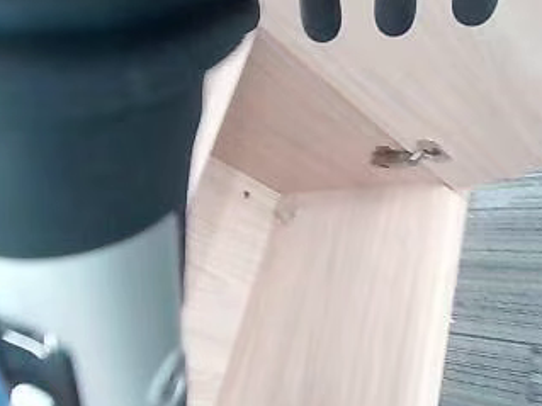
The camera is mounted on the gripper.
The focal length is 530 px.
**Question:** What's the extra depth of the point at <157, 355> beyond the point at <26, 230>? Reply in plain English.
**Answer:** About 2.4 cm.

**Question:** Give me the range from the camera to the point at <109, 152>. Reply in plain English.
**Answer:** That's 6.9 cm.

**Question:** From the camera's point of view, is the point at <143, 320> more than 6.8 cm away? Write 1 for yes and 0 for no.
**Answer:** 1

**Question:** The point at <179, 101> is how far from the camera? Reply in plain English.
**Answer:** Looks like 7.0 cm.

